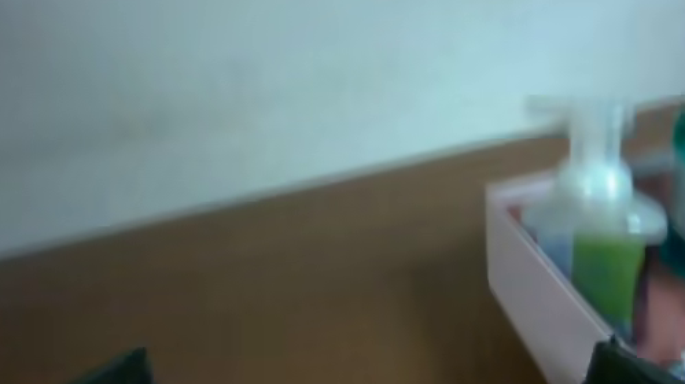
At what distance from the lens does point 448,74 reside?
1.967 feet

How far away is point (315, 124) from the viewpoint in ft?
1.988

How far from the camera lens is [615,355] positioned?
8.0 cm

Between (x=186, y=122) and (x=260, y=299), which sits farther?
(x=186, y=122)

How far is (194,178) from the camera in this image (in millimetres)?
616

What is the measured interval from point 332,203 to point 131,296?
247 millimetres

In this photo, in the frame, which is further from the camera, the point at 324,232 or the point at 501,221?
the point at 324,232

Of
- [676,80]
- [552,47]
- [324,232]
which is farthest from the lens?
[676,80]

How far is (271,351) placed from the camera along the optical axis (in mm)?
357

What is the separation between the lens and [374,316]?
0.368 m

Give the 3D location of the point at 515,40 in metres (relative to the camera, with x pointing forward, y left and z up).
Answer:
(0.591, -0.233, 0.204)

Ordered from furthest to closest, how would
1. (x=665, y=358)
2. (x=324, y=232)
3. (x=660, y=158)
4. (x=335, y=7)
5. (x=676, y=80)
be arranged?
(x=676, y=80)
(x=335, y=7)
(x=324, y=232)
(x=660, y=158)
(x=665, y=358)

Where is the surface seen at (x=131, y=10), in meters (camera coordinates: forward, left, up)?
(0.530, 0.239, 0.206)

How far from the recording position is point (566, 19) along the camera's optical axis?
0.588m

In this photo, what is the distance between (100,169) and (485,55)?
526 mm

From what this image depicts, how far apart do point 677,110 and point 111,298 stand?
0.776m

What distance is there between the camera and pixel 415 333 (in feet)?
1.116

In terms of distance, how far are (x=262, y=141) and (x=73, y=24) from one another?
0.804 feet

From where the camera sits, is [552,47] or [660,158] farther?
[552,47]

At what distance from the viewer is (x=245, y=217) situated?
0.582 meters

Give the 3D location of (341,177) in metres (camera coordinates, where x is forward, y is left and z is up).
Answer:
(0.635, 0.001, 0.020)

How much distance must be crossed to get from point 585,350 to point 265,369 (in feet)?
0.747

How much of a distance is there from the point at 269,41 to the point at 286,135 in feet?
0.389
